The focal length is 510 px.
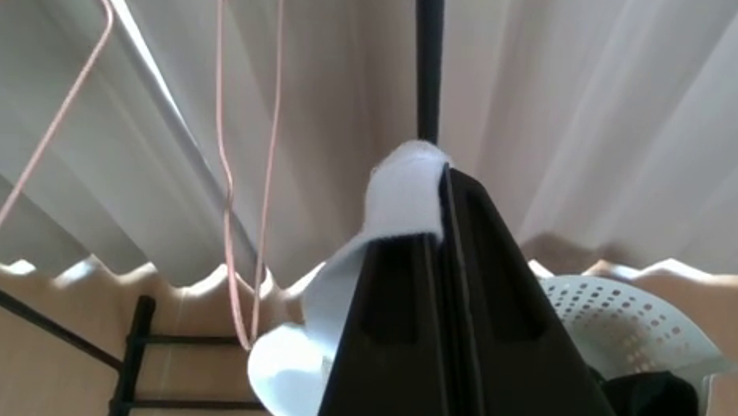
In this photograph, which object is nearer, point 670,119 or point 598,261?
point 670,119

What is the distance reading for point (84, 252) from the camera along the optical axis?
150.9cm

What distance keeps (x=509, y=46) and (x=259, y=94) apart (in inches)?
15.50

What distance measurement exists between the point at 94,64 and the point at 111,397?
37.18 inches

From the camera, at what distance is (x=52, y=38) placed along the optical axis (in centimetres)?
75.0

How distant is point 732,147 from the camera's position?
0.866 metres

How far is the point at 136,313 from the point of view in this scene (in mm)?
1460

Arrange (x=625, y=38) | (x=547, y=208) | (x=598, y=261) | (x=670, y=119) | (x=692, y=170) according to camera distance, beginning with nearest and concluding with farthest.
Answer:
1. (x=625, y=38)
2. (x=670, y=119)
3. (x=692, y=170)
4. (x=547, y=208)
5. (x=598, y=261)

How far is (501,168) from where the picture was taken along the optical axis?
1.004m

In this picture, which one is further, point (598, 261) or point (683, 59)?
point (598, 261)

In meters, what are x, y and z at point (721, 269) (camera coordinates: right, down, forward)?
(0.958, 0.168, 1.335)

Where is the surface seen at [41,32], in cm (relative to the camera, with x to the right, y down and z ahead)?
(-46.1, -24.8, 74.1)

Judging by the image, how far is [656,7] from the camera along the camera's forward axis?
2.067 feet

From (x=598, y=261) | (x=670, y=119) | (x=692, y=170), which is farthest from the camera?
(x=598, y=261)

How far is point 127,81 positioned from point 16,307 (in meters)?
0.505

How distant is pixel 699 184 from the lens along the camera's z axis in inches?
38.48

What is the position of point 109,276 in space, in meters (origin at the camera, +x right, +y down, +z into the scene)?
(-0.761, 0.200, 1.550)

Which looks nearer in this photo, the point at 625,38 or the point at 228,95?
the point at 625,38

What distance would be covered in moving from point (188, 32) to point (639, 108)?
69.4 cm

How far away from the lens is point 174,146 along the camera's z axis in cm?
93.7

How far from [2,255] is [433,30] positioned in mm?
1577

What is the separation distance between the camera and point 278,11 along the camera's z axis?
679mm

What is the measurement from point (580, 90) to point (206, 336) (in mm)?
1147
